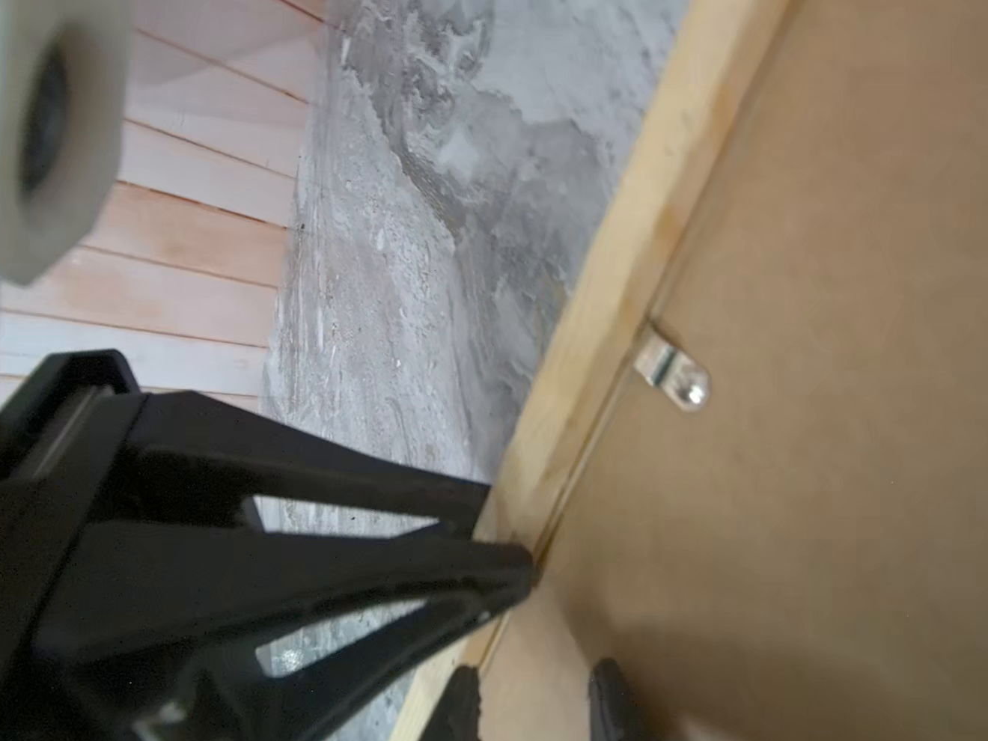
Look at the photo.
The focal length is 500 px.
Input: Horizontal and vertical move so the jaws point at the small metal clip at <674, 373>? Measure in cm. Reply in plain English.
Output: I'd say 2.6 centimetres to the right and 5.2 centimetres up.
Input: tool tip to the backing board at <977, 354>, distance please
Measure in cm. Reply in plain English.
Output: 8.5 centimetres from the fingertips.
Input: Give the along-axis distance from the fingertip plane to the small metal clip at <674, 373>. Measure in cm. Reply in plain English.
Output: Something like 2.0 centimetres.
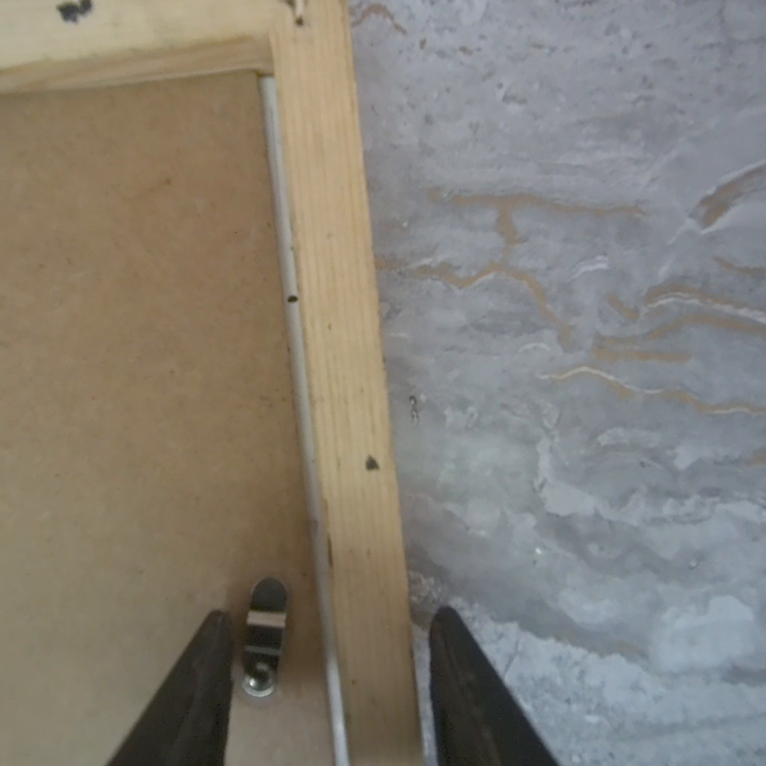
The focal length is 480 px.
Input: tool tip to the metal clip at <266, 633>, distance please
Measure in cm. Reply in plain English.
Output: 1.3 centimetres from the fingertips.
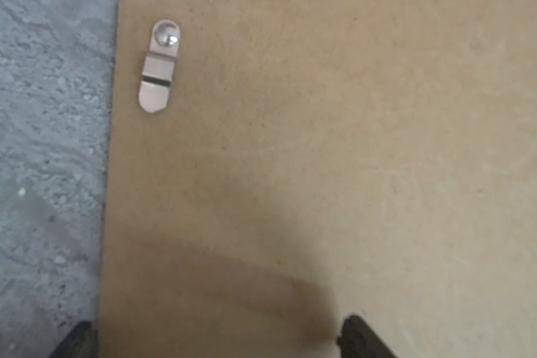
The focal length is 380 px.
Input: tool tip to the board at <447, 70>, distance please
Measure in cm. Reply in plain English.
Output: 9.4 centimetres from the fingertips.
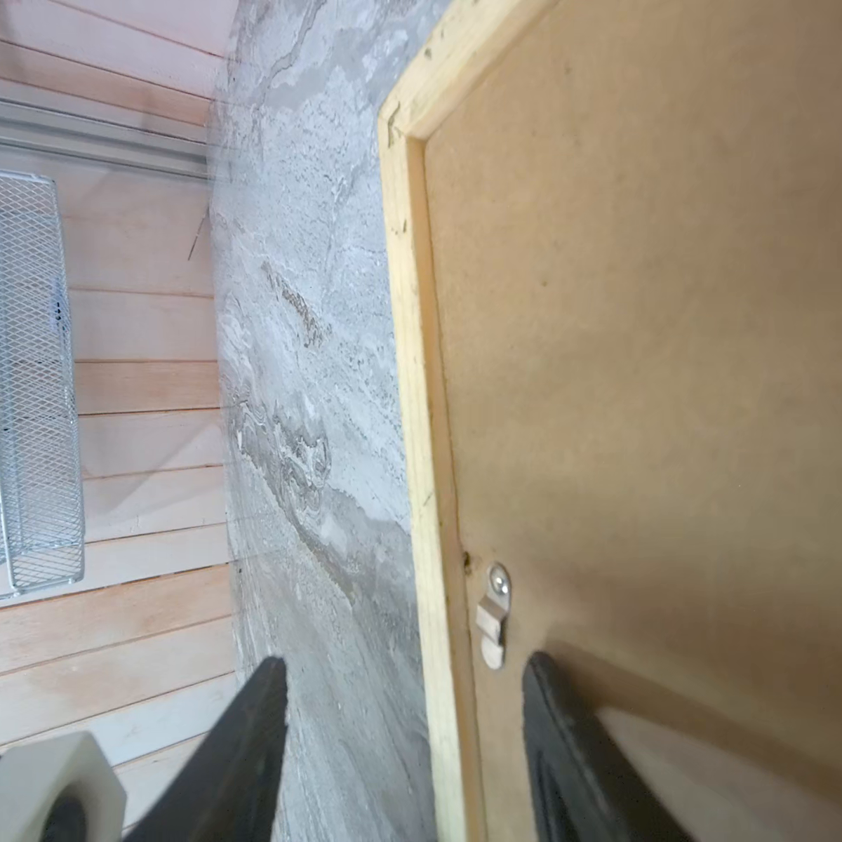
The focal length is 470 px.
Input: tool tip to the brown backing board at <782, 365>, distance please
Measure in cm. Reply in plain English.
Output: 8.2 centimetres from the fingertips.
